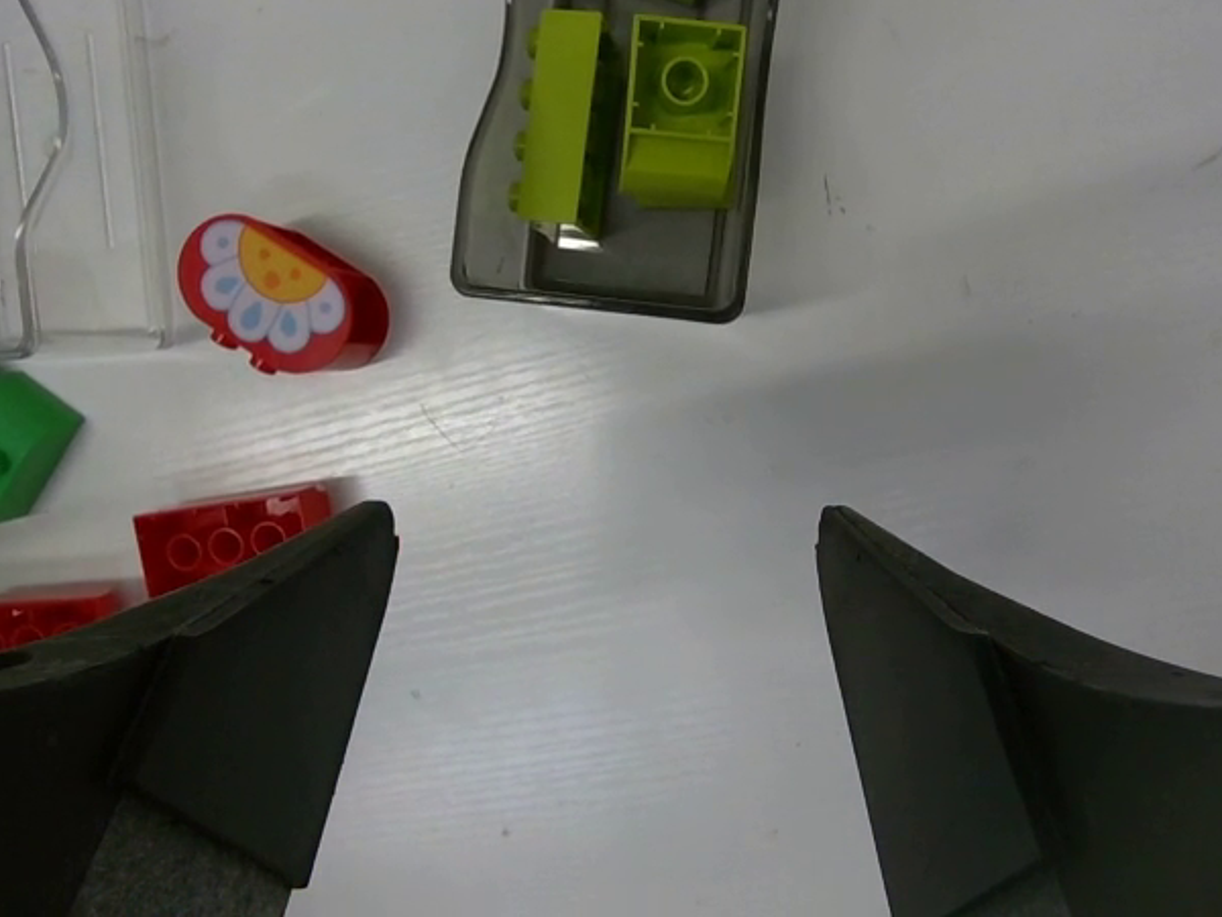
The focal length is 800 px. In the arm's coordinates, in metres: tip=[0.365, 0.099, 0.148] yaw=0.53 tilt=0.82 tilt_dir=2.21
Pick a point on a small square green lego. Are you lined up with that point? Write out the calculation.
Small square green lego: at (689, 62)
Spot straight below the gripper: (665, 456)
Gap right in the picture: about 0.011 m
Gap up in the picture: about 0.116 m
Picture right, in the arm's axes = (cos(yaw), sin(yaw)) = (cos(0.53), sin(0.53)) = (0.863, 0.506)
Picture up, in the arm's axes = (-sin(yaw), cos(yaw)) = (-0.506, 0.863)
Move = gap right * picture right + gap up * picture up = 0.011 * (0.863, 0.506) + 0.116 * (-0.506, 0.863) = (-0.049, 0.106) m
Target = tip + move = (0.365, 0.099) + (-0.049, 0.106) = (0.316, 0.205) m
Distance to move = sqrt((-0.049)^2 + 0.106^2) = 0.117 m
Lined up (within 0.02 m)? 0.117 >= 0.02, so no
